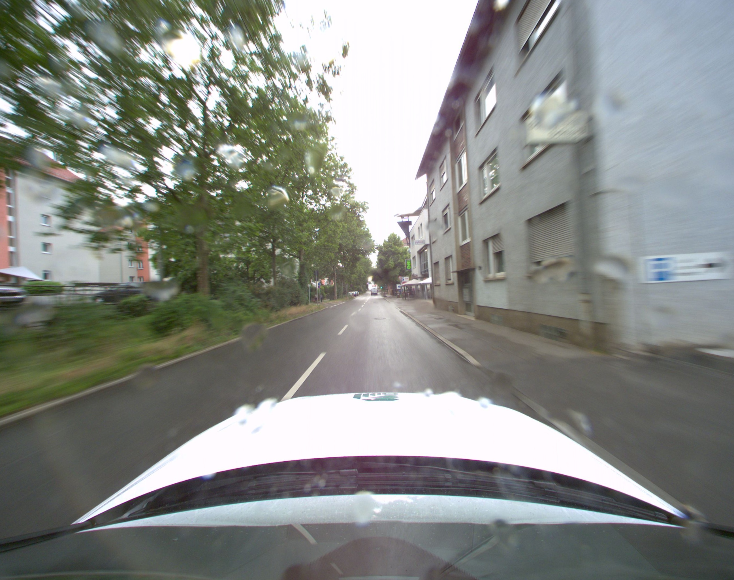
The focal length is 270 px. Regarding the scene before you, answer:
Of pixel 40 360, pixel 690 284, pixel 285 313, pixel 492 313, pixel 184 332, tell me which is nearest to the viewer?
pixel 40 360

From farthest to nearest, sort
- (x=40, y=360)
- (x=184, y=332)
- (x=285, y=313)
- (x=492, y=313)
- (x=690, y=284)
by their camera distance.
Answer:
(x=285, y=313), (x=492, y=313), (x=184, y=332), (x=690, y=284), (x=40, y=360)

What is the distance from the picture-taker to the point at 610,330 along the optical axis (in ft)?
17.2

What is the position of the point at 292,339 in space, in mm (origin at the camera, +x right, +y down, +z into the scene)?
(-2644, 1667, 9119)

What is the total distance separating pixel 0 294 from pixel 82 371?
401 inches

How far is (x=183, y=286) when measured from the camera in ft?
65.0

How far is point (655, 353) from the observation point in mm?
5010

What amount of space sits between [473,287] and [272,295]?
10.6m

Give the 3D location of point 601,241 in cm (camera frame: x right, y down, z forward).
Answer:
(446, -91, 534)

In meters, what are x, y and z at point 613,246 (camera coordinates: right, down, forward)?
(4.68, -0.80, 5.33)

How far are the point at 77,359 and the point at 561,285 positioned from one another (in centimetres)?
1054

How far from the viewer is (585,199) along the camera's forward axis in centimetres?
566

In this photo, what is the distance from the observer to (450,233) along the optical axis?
15.4 metres

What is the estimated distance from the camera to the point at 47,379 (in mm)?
4314

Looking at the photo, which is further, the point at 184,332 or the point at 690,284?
the point at 184,332

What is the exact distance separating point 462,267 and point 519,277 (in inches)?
232

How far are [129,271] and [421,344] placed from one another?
52661 mm

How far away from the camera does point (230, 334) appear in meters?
9.61

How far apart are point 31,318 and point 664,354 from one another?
18.9 metres

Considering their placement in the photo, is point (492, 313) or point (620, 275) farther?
point (492, 313)

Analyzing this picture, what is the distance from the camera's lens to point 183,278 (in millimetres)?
19316

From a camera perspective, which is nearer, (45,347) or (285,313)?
(45,347)

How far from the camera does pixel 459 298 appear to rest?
1439 cm
